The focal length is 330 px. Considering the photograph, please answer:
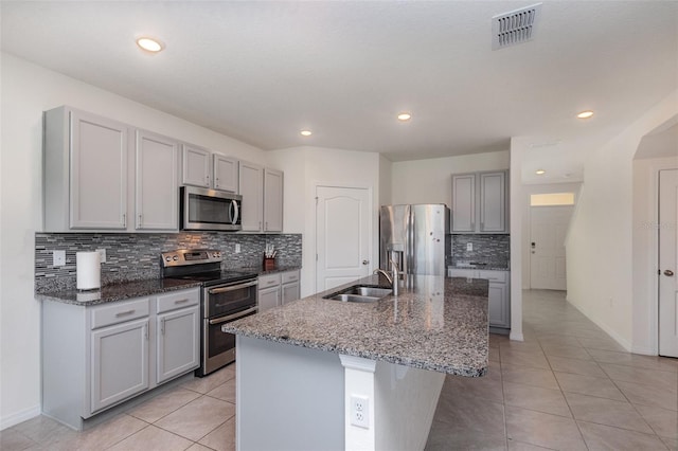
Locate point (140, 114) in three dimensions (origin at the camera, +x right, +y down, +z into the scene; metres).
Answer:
(-1.81, -1.01, 3.03)

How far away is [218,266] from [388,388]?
2.96 m

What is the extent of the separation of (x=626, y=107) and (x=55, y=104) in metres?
4.79

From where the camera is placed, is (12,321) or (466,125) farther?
(466,125)

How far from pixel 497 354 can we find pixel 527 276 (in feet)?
15.6

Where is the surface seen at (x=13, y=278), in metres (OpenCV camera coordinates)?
(-2.19, 0.36, 2.23)

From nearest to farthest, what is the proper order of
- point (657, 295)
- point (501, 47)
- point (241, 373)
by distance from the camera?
point (241, 373)
point (501, 47)
point (657, 295)

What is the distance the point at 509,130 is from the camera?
377 cm

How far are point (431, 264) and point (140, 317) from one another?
3.31 m

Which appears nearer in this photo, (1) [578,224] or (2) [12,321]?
(2) [12,321]

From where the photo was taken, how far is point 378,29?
1911 mm

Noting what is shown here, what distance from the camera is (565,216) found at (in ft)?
23.8

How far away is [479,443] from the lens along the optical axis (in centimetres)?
207

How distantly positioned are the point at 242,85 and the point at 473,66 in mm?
1731

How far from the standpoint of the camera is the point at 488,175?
14.8ft

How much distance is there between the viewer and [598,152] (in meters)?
4.62

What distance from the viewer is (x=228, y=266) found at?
4.01 meters

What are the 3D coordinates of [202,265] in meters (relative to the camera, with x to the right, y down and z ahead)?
(-1.48, 0.43, 3.62)

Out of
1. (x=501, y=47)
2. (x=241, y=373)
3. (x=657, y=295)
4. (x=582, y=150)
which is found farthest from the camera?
(x=582, y=150)

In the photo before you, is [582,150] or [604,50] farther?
[582,150]

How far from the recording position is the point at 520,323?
158 inches

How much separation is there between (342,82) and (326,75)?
16 centimetres

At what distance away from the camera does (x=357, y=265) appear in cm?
464
